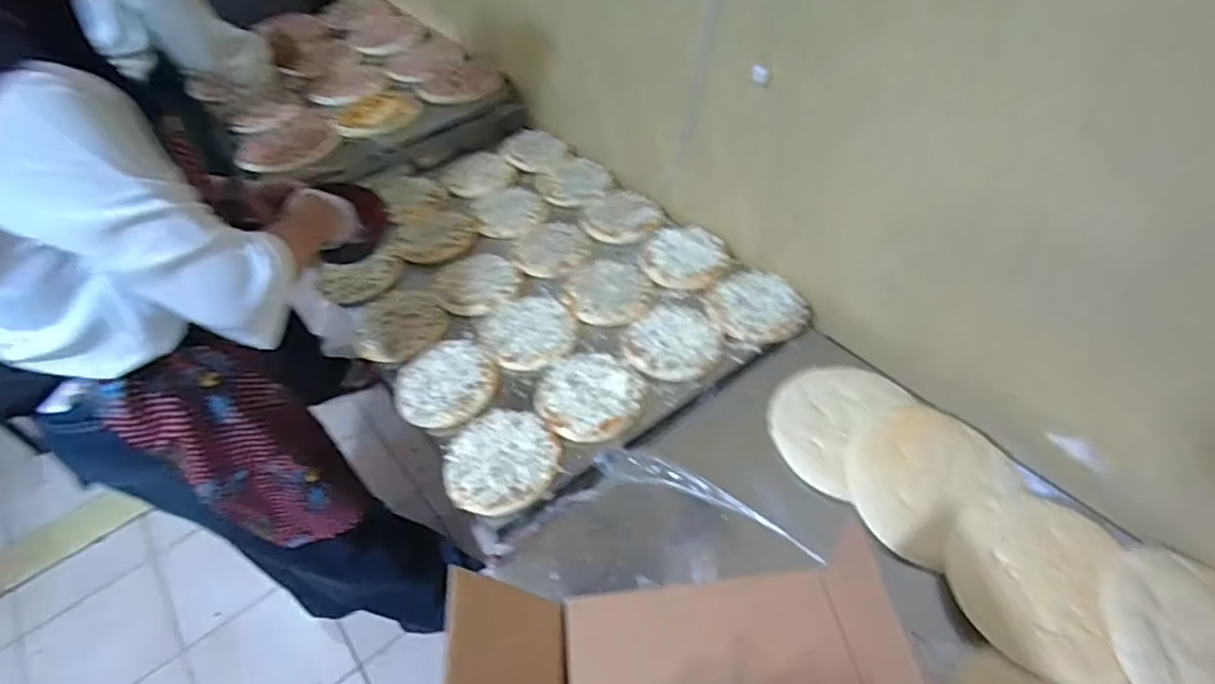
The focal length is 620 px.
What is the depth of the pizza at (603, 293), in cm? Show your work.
Endpoints: (563, 293), (655, 293)
True size ~ 15.4 cm
Size in the image = 655 - 563 = 92 px
Distance = focal length * true size / size in the image = 620 * 15.4 / 92 = 103.8 cm
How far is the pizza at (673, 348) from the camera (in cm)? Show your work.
Endpoints: (620, 342), (725, 342)
True size ~ 15.9 cm
Size in the image = 725 - 620 = 105 px
Distance = focal length * true size / size in the image = 620 * 15.9 / 105 = 93.9 cm
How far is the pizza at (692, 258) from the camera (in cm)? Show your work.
Endpoints: (639, 258), (734, 258)
True size ~ 16.6 cm
Size in the image = 734 - 639 = 95 px
Distance = focal length * true size / size in the image = 620 * 16.6 / 95 = 108.3 cm
